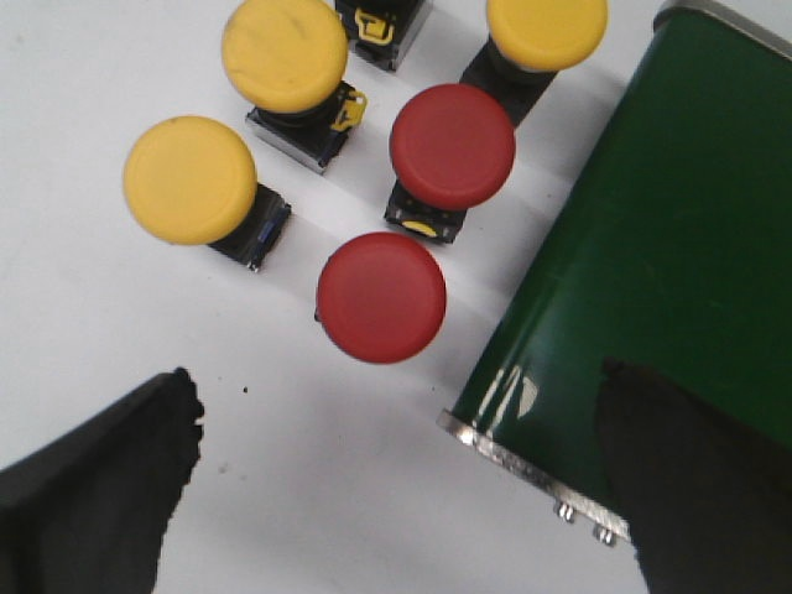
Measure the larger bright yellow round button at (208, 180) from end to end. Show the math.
Actual size ≈ 3.7 cm
Edge pixels: (124, 180), (256, 180)
Size in the image = 256 − 124 = 132 px
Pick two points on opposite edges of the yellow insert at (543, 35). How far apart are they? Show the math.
Actual size ≈ 3.4 cm
Edge pixels: (491, 35), (603, 35)
Size in the image = 603 − 491 = 112 px
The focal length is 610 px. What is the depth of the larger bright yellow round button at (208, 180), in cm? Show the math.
Distance = focal length × actual size ÷ size in the image = 610 × 3.7 ÷ 132 = 17.1 cm
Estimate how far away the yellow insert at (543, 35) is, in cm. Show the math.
Distance = focal length × actual size ÷ size in the image = 610 × 3.4 ÷ 112 = 18.5 cm
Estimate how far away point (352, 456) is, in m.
0.24
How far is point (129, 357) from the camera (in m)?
0.24
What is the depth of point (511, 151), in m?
0.18
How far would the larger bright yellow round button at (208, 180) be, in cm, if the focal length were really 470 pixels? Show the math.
Distance = focal length × actual size ÷ size in the image = 470 × 3.7 ÷ 132 = 13.2 cm
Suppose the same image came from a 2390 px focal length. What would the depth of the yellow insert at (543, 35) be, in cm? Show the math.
Distance = focal length × actual size ÷ size in the image = 2390 × 3.4 ÷ 112 = 72.6 cm
